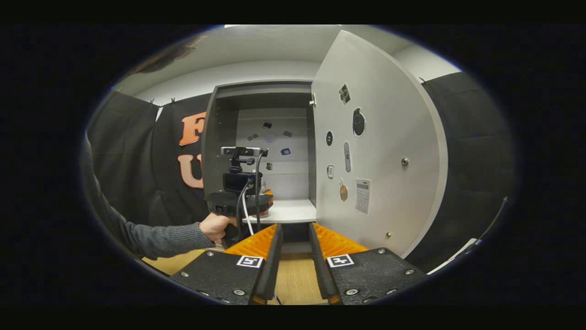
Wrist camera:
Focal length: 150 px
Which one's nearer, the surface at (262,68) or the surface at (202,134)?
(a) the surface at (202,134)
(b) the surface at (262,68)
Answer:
a
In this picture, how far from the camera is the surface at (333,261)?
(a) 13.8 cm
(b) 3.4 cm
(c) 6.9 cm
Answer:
c
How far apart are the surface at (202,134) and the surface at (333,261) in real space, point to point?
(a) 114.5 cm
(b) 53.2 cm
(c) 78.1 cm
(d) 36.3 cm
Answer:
b
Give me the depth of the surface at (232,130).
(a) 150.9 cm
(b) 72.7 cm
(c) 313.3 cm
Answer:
b
